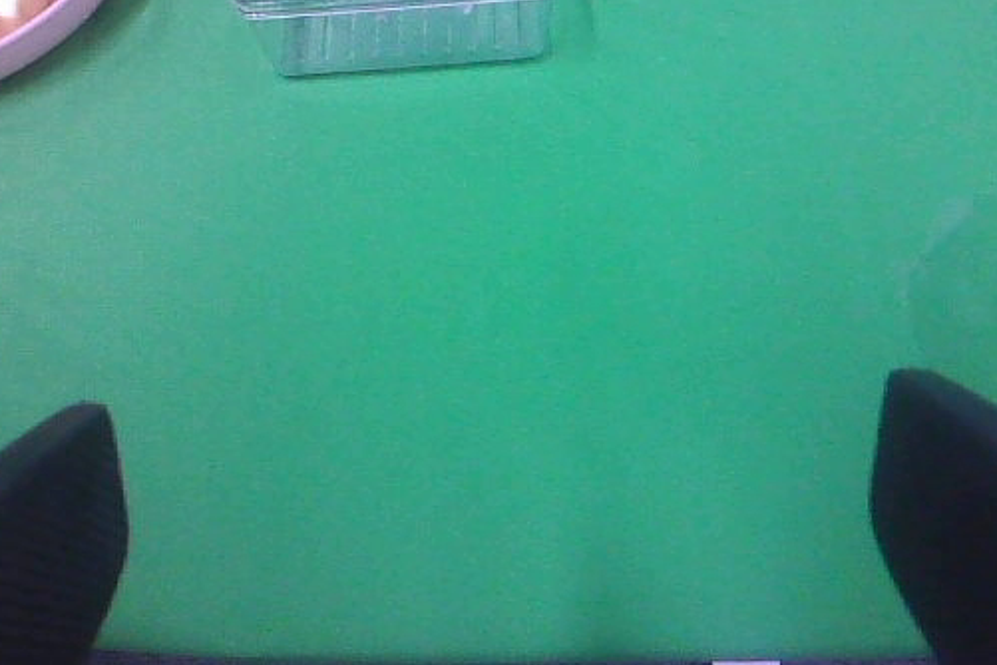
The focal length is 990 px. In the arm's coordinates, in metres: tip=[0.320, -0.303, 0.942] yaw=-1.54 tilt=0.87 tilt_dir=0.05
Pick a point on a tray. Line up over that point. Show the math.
Tray: pixel (400, 36)
Where the gripper would land: (481, 637)
Error right in the image ~ -0.032 m
Error up in the image ~ 0.233 m
Image right, in the arm's axes = (cos(yaw), sin(yaw)) = (cos(-1.54), sin(-1.54)) = (0.031, -1.000)
Image up, in the arm's axes = (-sin(yaw), cos(yaw)) = (1.000, 0.031)
Move = error right * image right + error up * image up = -0.032 * (0.031, -1.000) + 0.233 * (1.000, 0.031) = (0.232, 0.039) m
Target = tip + move = (0.320, -0.303) + (0.232, 0.039) = (0.552, -0.264) m
Length of the move = sqrt(0.232**2 + 0.039**2) = 0.235 m
Lined up already (within 0.02 m)? 0.235 >= 0.02, so no
